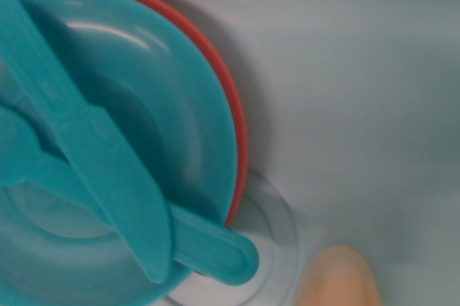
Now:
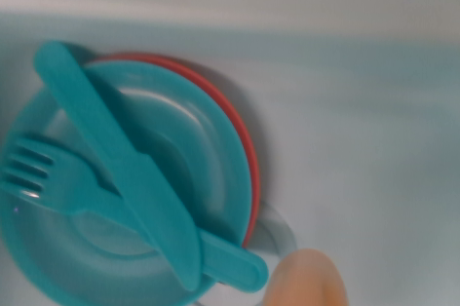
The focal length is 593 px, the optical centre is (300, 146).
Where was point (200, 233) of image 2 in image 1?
[170, 209]
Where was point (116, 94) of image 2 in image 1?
[64, 30]
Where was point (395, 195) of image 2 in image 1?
[420, 161]
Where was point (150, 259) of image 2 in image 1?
[108, 243]
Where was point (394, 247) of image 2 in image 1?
[419, 227]
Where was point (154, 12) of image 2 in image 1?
out of view
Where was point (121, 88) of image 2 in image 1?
[70, 23]
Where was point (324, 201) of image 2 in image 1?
[330, 169]
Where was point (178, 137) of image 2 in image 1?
[143, 87]
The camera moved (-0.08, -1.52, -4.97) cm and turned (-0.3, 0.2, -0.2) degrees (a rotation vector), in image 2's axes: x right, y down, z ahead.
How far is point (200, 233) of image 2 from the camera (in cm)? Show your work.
Match in image 1: (170, 209)
Lens distortion: small
Without the rotation = (170, 209) rotated by (0.3, -0.2, 0.2) degrees = (168, 205)
Disparity in x = 168 − 200 = -32 px
Pixels from centre = 168 − 300 = -132 px
Depth = (focal length × move right − pixels from centre × move ahead) ÷ disparity = (593 × (-0.08) − (-132) × (-4.97)) ÷ (-32) = (-47.44 − 656.04) ÷ (-32) = -703.48 ÷ (-32) = 22.0 cm
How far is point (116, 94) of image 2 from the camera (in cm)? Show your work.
Match in image 1: (64, 30)
Lens distortion: small
Without the rotation = (64, 30) rotated by (0.3, -0.2, 0.2) degrees = (62, 26)
Disparity in y = 26 − 94 = -68 px
Pixels from centre = 26 − 146 = -120 px
Depth = (focal length × move down − pixels from centre × move ahead) ÷ disparity = (593 × (-1.52) − (-120) × (-4.97)) ÷ (-68) = (-901.36 − 596.4) ÷ (-68) = -1497.76 ÷ (-68) = 22.0 cm
